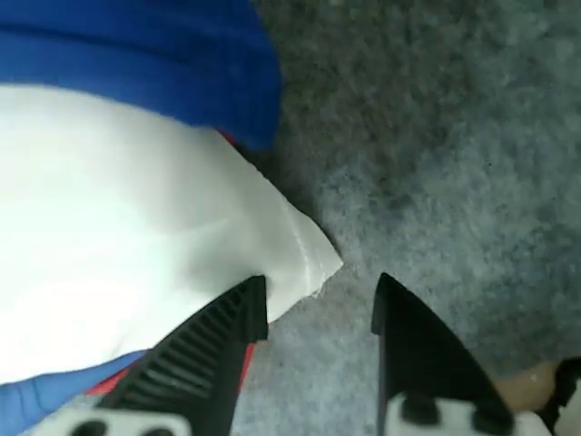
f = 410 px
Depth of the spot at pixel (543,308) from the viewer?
~155 mm
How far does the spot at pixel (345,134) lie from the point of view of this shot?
~133 mm
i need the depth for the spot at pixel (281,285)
~139 mm
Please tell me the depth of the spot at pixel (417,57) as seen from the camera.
~124 mm
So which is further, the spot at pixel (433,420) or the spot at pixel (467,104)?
The spot at pixel (467,104)
